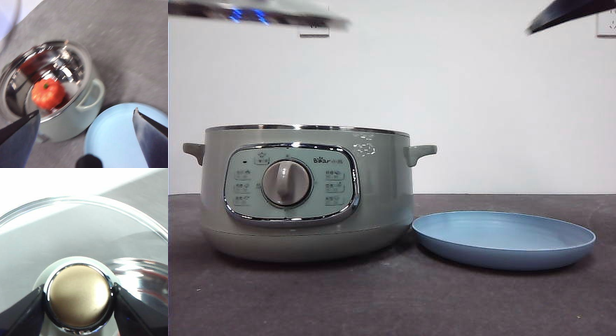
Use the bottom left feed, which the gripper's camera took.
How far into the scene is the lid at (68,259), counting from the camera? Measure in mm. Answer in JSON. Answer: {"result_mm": 123}
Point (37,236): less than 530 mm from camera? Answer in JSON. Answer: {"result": false}
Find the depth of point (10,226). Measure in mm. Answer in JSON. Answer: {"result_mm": 719}
